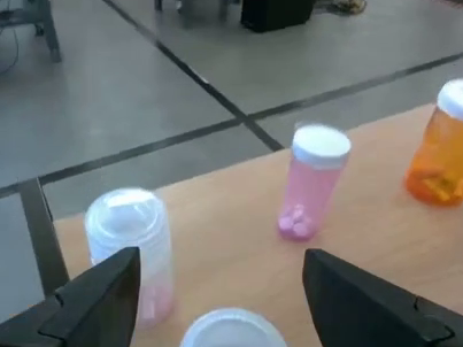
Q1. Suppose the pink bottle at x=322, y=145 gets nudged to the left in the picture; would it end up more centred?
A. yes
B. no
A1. A

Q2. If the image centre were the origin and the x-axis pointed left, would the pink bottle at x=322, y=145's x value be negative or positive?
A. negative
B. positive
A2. A

